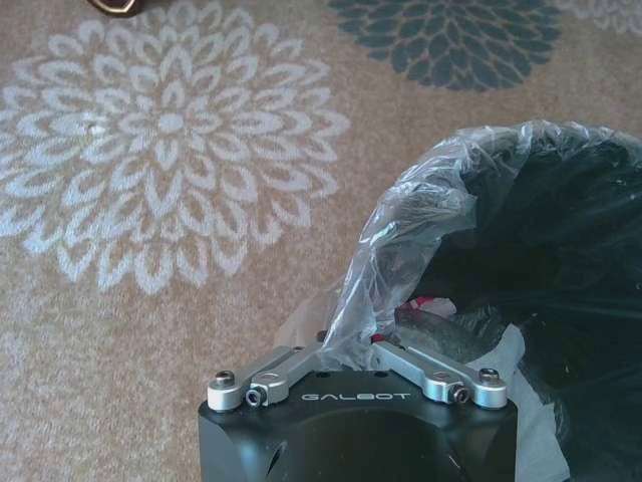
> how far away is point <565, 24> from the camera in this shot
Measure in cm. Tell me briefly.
Approximately 64.2 cm.
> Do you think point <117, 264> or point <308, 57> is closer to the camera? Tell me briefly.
Point <117, 264> is in front.
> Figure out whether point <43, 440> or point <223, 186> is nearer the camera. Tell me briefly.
Point <43, 440>.
